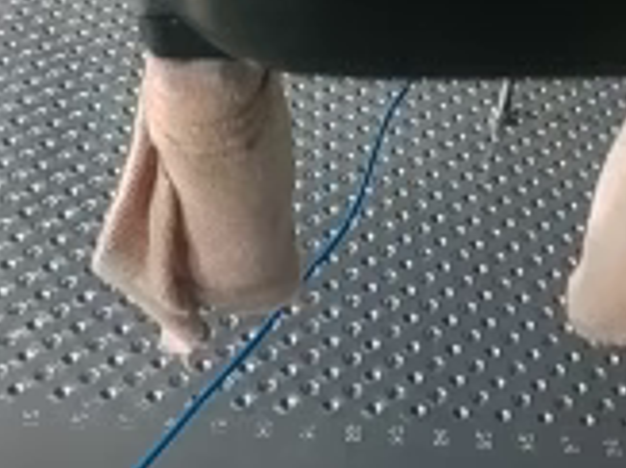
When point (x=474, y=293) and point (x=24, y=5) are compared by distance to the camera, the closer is point (x=474, y=293).
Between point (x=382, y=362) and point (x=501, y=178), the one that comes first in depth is point (x=382, y=362).
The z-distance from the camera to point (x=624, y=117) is 0.74 m.
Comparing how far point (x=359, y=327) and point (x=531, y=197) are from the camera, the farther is point (x=531, y=197).
